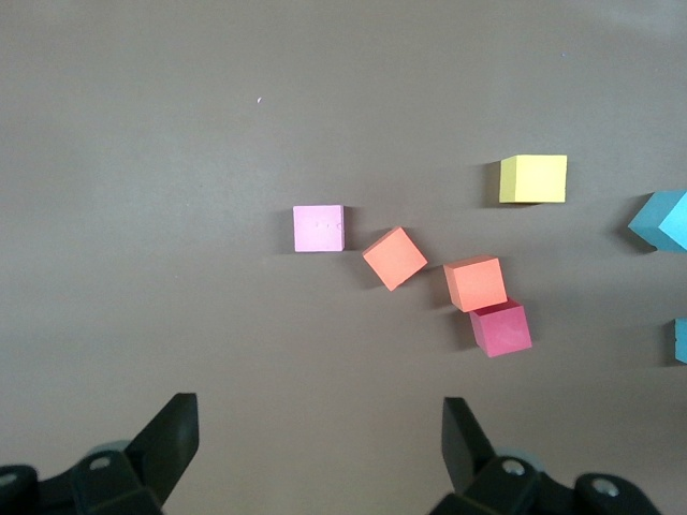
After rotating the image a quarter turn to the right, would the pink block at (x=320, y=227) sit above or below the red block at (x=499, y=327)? above
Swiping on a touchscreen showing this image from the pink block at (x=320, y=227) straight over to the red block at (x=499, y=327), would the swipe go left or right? right
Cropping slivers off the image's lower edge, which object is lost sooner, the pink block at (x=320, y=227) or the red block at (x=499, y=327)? the red block
